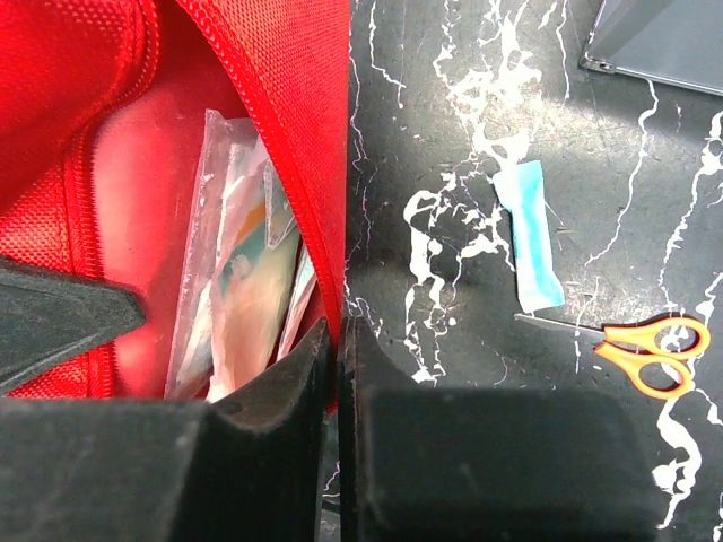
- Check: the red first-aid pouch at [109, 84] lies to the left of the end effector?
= Yes
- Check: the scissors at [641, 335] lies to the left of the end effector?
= No
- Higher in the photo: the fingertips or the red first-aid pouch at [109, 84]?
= The red first-aid pouch at [109, 84]
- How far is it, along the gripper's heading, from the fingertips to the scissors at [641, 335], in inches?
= 1.3
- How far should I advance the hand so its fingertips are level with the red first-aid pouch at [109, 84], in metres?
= 0.011
